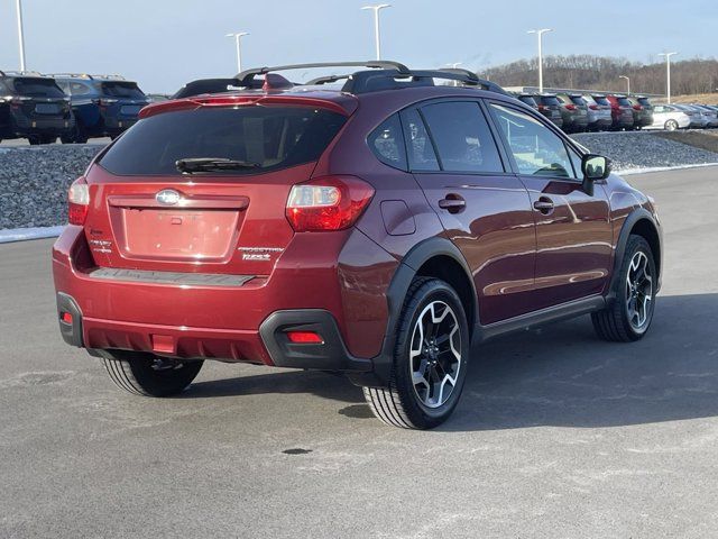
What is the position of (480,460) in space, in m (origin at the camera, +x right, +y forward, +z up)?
(0.54, 4.89, -0.85)

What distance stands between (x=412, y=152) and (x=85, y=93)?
2418cm

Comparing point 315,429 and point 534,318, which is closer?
point 315,429

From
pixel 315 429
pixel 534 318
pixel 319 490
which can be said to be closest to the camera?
pixel 319 490

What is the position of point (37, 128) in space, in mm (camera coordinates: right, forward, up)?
(-7375, 25203, 3231)

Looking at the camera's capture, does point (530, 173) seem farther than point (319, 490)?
Yes

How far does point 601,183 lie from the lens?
24.1 ft

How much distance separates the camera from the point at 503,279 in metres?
6.13

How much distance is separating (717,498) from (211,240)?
245 cm

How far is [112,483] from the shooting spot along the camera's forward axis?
4.66 metres

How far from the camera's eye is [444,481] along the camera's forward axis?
461 centimetres

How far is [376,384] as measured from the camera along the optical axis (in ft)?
16.9

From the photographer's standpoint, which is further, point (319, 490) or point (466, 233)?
point (466, 233)

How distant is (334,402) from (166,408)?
917 mm

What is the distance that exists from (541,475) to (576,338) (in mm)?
3327

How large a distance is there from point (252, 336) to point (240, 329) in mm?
66

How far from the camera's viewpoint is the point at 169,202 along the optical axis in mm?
5129

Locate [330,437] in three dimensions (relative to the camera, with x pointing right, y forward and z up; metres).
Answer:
(-0.14, 5.34, -0.82)

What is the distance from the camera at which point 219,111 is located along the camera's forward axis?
5.42 meters

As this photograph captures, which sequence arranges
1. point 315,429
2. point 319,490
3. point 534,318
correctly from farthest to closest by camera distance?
point 534,318
point 315,429
point 319,490

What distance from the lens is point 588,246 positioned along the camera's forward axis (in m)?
7.05

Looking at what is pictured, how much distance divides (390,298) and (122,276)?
4.21 ft

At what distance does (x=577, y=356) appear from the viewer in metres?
7.23
